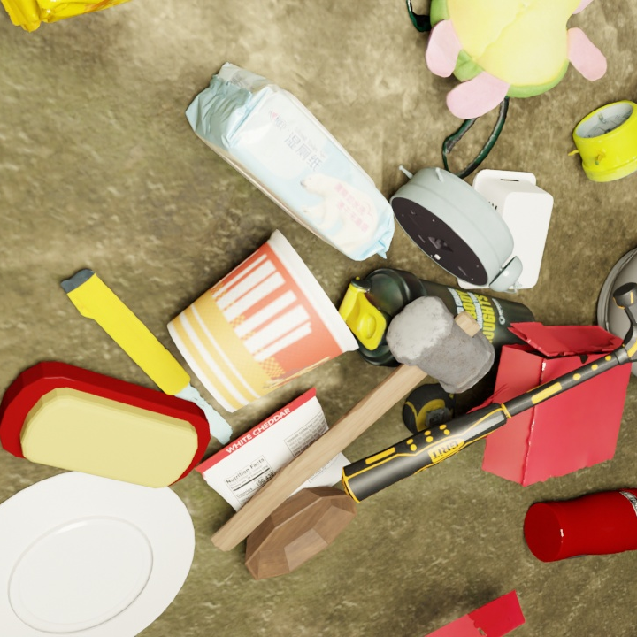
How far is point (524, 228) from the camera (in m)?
0.834
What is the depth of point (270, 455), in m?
0.789
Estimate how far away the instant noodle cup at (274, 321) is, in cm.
70.4
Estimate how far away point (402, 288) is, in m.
0.776
